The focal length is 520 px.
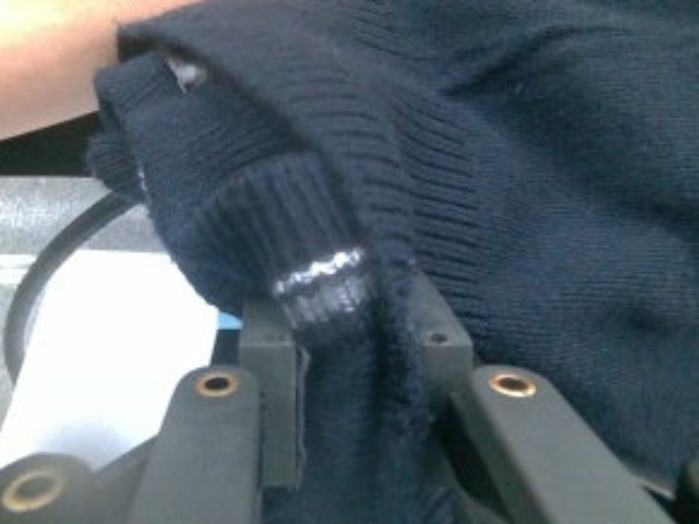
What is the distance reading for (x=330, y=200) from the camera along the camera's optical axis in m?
0.09

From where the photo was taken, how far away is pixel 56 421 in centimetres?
27.0

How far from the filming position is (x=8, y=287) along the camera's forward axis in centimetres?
112.9

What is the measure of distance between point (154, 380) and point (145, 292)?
73 mm

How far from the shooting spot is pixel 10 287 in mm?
1130

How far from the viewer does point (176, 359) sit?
31.5cm

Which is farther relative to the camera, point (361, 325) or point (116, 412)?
point (116, 412)

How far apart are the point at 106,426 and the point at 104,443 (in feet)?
0.03

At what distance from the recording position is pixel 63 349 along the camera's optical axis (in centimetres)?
30.1

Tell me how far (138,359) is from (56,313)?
65 millimetres

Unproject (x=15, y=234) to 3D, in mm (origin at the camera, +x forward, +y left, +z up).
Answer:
(1250, 862, 72)

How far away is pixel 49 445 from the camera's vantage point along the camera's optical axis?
260 mm

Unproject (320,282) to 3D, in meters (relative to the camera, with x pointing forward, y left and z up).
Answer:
(0.086, 0.005, -0.003)

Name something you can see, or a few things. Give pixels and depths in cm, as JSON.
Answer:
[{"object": "sweater", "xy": [342, 296], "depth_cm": 8.6}]

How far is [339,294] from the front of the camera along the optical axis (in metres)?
0.09

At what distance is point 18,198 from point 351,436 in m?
1.57
